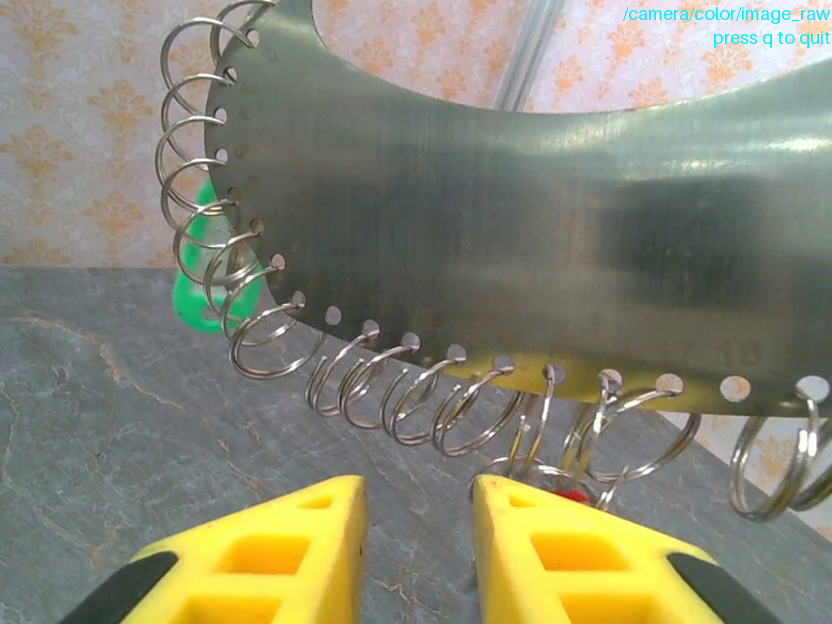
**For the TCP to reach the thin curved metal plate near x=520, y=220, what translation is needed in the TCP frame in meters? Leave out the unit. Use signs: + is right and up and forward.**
+0.018, +0.046, +0.022

